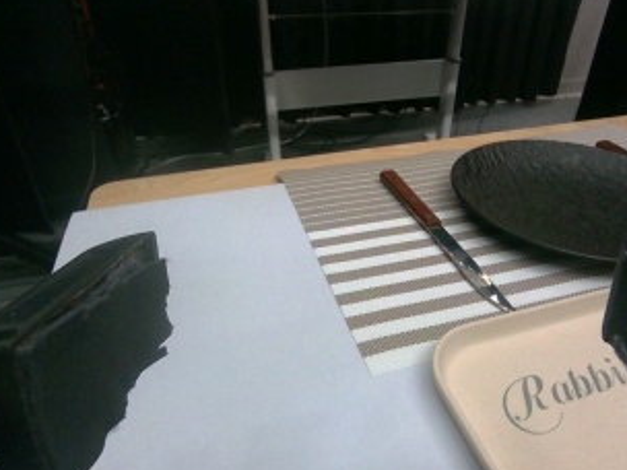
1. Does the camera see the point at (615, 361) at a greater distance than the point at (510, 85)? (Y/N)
N.
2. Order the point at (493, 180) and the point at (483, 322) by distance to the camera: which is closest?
The point at (483, 322).
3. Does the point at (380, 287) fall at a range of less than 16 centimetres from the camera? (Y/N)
N.
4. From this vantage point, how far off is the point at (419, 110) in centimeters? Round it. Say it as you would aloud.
Two hundred thirty-eight centimetres.
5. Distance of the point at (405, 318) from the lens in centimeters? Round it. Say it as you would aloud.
Twenty-eight centimetres.
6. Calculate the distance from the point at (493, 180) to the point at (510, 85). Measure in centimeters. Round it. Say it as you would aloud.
Two hundred thirty-three centimetres.
